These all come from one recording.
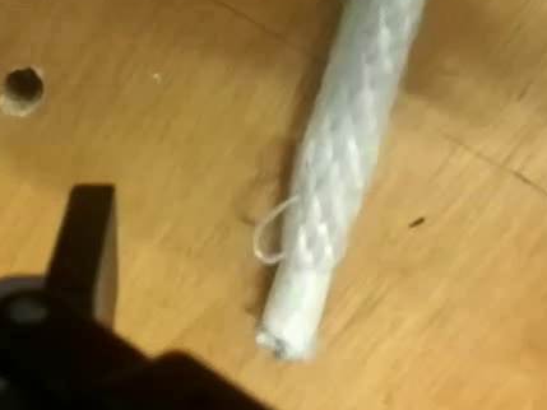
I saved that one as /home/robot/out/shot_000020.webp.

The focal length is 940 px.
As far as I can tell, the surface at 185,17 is 206 mm from the camera.
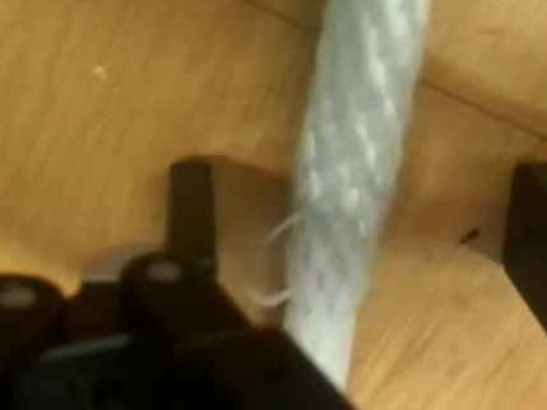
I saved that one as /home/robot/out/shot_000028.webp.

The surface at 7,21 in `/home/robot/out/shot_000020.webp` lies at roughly 202 mm from the camera.
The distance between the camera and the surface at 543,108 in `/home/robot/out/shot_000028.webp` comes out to 164 mm.
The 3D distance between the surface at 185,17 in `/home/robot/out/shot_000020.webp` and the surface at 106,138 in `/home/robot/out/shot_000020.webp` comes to 35 mm.
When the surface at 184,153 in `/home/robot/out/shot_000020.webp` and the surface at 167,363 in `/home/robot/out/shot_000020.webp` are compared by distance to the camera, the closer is the surface at 167,363 in `/home/robot/out/shot_000020.webp`.
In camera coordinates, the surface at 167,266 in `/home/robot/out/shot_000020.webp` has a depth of 231 mm.
